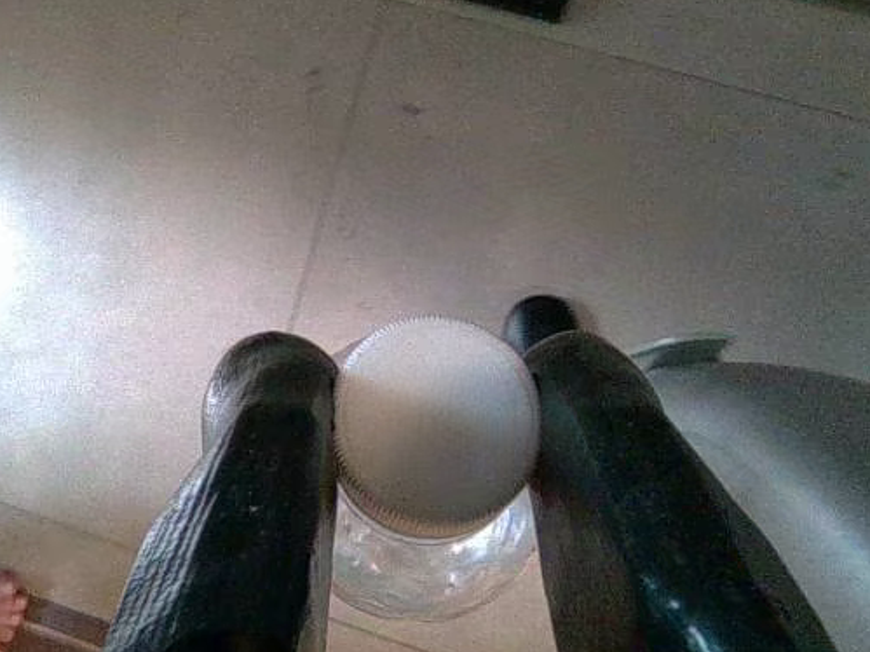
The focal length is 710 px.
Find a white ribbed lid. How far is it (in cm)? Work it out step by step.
Position in the image: (435, 398)
Edge pixels: (437, 318), (437, 536)
Span in pixels = 536 - 318 = 218 px
True span ≈ 2.8 cm
Distance from the camera = focal length × true span / span in pixels = 710 × 2.8 / 218 = 9.1 cm
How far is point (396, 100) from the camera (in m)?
0.643
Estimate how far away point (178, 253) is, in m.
0.678
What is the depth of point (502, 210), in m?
0.635
